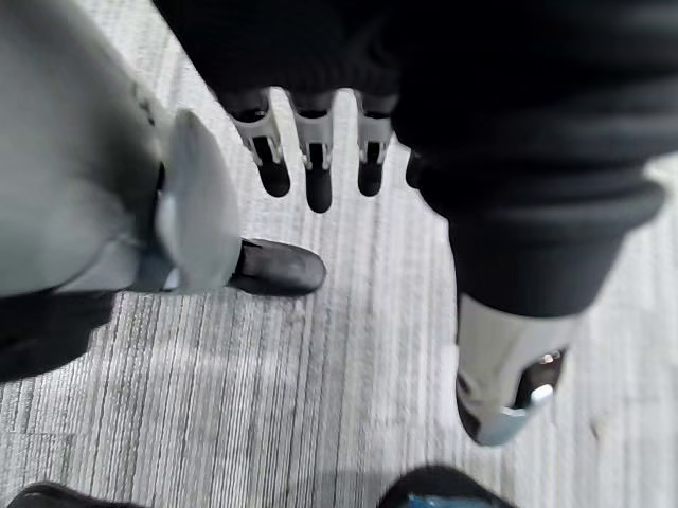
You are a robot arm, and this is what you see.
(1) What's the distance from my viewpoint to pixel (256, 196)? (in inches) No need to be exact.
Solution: 16 in.
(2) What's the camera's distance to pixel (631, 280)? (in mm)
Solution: 529 mm.
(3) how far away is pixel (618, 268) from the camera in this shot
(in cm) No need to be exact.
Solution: 52 cm.
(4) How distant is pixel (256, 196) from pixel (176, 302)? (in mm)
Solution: 161 mm.
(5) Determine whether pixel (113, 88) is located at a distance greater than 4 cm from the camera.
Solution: Yes.
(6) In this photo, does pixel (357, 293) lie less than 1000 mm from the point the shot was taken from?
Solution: Yes.
